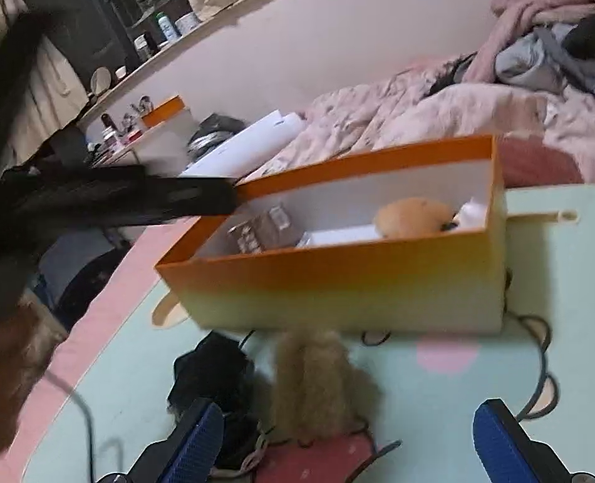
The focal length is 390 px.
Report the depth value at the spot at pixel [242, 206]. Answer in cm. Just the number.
35.7
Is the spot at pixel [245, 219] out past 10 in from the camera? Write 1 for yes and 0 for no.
1
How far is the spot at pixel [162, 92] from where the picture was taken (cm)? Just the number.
157.1
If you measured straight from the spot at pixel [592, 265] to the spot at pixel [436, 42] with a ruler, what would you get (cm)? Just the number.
134.7
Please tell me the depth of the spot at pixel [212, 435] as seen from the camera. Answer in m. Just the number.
0.099
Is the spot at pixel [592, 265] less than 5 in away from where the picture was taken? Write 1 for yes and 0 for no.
0
